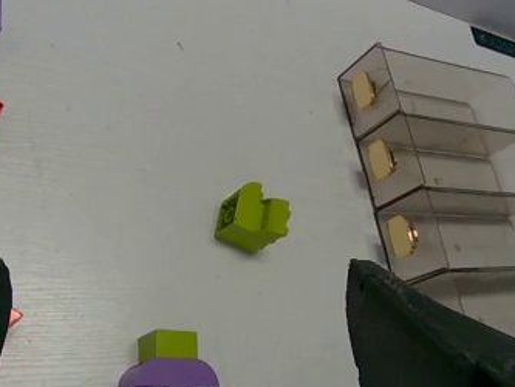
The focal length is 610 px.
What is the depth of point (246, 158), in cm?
55.6
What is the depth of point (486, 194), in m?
0.612
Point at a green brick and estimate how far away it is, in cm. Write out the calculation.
Position in the image: (163, 344)
Edge pixels: (137, 346), (197, 342)
Size in the image = sqrt((197 - 137)^2 + (346 - 342)^2) = 60 px
True size: about 4.3 cm
Depth = focal length * true size / size in the image = 610 * 4.3 / 60 = 43.7 cm
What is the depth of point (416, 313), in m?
0.105
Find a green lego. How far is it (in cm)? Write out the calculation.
Position in the image: (251, 222)
Edge pixels: (221, 204), (287, 232)
Size in the image = sqrt((287 - 221)^2 + (232 - 204)^2) = 72 px
True size: about 6.2 cm
Depth = focal length * true size / size in the image = 610 * 6.2 / 72 = 52.5 cm
